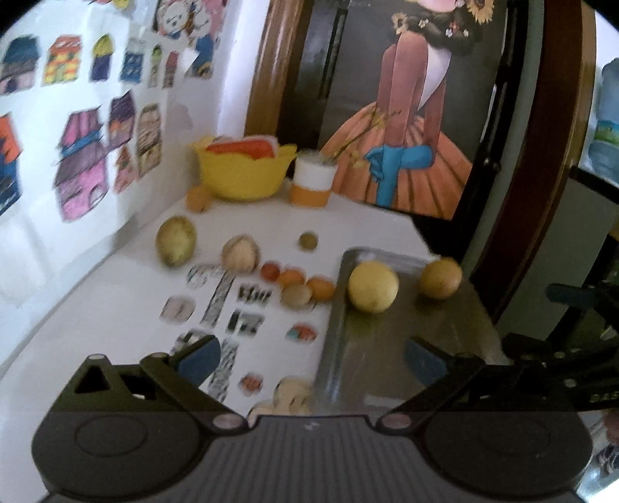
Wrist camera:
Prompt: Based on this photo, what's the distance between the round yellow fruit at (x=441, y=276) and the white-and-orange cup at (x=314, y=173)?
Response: 304 mm.

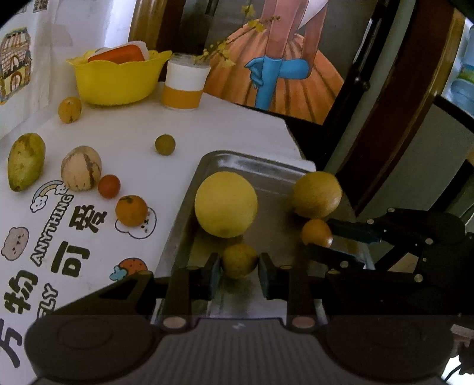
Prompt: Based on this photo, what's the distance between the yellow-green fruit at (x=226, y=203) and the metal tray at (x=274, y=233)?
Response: 73 mm.

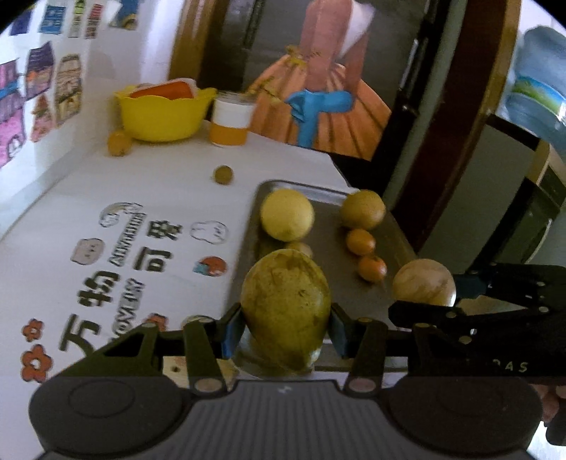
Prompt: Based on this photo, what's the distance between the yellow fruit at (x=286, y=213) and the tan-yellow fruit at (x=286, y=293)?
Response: 149 mm.

